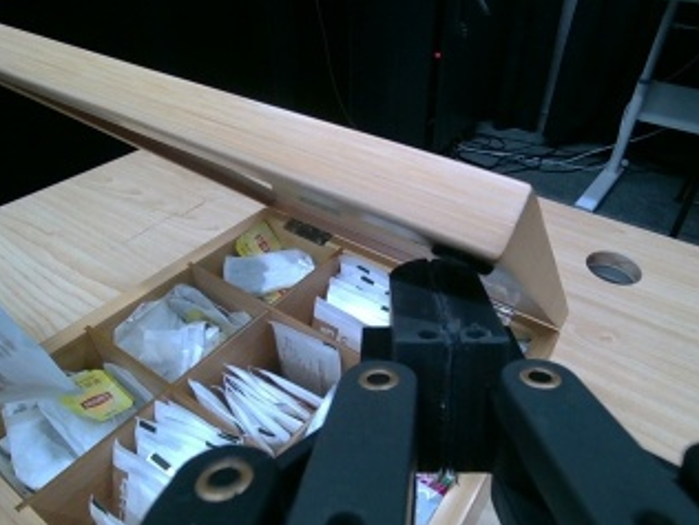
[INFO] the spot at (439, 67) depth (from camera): 169.8 cm
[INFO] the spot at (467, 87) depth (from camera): 200.7 cm
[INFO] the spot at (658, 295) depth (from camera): 39.4 cm
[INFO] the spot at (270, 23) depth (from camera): 146.1 cm
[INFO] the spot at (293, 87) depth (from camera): 163.3 cm
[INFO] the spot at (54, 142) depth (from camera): 102.6 cm
